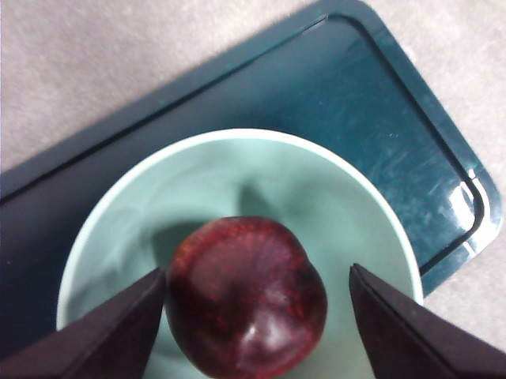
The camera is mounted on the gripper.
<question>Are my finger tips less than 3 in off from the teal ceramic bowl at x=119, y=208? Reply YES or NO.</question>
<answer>YES.</answer>
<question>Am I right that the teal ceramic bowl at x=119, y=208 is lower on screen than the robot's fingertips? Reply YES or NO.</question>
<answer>NO.</answer>
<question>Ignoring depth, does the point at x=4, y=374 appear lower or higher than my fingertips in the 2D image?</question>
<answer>Lower.</answer>
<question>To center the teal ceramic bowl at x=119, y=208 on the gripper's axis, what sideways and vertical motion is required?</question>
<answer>Left: 4.9 cm, up: 2.2 cm.</answer>
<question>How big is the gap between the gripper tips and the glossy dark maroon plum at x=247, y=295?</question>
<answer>1.5 cm.</answer>
